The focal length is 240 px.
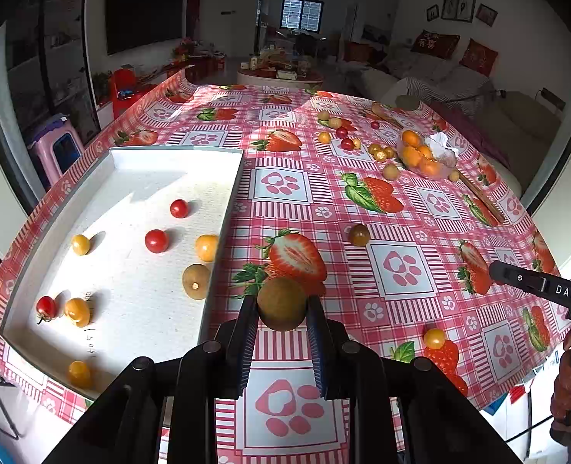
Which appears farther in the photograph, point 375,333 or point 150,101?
point 150,101

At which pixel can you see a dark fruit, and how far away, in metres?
(359, 235), 0.230 metres

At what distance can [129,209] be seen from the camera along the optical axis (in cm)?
23.0

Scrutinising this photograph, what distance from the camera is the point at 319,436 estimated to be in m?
0.12

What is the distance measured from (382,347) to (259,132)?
0.37 m

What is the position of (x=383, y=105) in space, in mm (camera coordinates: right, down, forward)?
(316, -412, 645)

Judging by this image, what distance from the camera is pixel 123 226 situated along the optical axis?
0.21 meters

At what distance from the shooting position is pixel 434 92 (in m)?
1.20

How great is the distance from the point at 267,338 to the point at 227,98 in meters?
0.56

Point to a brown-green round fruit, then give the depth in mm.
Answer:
[281,308], 107 mm

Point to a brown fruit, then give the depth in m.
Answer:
[196, 281], 0.165 m

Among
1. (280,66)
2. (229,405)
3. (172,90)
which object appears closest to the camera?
(229,405)

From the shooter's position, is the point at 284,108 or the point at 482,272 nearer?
the point at 482,272

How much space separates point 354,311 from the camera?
0.19m

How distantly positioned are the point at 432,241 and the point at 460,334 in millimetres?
124

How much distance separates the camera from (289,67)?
5.201 feet

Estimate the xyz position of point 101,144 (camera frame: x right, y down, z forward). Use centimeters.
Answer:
(-28.6, -14.1, 27.0)

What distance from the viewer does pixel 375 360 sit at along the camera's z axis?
6.3 cm

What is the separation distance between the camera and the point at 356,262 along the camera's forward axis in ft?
0.74

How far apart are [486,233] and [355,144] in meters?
0.28

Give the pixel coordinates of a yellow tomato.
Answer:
(434,338)

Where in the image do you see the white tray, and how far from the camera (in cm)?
(219, 153), 28.0 cm
